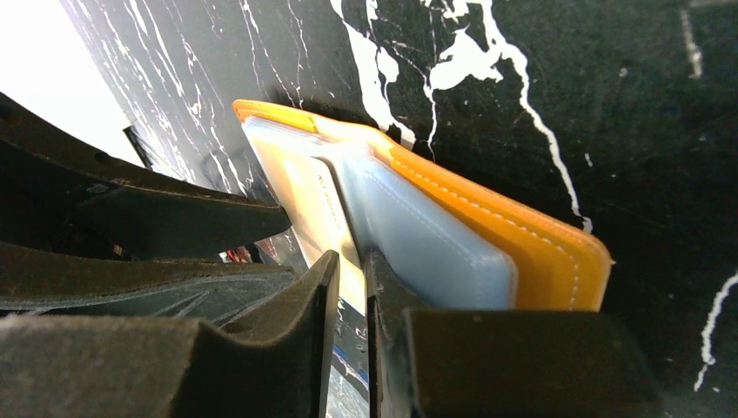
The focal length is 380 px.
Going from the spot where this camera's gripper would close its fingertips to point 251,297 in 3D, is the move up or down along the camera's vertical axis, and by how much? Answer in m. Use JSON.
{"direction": "down", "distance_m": 0.019}

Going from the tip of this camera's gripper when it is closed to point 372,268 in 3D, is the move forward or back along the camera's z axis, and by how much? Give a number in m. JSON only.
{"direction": "back", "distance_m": 0.030}

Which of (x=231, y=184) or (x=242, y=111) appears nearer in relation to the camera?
(x=242, y=111)

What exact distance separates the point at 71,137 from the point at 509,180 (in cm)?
16.4

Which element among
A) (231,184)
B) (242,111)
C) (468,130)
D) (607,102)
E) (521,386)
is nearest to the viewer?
(521,386)

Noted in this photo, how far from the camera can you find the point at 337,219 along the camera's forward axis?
141 mm

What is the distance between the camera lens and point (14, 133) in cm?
13.1

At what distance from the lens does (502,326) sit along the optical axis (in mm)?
33

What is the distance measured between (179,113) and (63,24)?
1.185ft

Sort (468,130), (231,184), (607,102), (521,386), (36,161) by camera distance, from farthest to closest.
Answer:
(231,184), (36,161), (468,130), (607,102), (521,386)

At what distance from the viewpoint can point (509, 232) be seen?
8.3cm

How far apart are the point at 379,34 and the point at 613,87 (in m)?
0.055

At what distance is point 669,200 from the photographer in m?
0.065

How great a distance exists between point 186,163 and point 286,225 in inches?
10.04

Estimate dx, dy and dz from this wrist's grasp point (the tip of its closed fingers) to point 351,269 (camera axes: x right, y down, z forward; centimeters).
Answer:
(0.0, 0.6, 0.9)

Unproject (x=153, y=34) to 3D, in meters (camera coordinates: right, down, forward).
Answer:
(-0.136, -0.112, 0.235)

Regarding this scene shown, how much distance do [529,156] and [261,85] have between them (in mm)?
121

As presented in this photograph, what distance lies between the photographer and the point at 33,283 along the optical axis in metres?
0.109

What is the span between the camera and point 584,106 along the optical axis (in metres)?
0.067

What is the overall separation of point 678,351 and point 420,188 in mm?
66

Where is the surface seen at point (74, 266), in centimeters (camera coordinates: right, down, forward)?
(-9.4, 1.7, 11.9)

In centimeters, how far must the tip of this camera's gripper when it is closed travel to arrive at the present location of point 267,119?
6.5

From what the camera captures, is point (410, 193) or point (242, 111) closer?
point (410, 193)

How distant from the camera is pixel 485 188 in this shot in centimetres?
8.9

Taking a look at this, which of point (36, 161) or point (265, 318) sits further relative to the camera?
point (36, 161)

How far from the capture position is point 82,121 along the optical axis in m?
0.554

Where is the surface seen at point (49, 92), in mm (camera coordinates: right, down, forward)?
(-441, -165, 513)
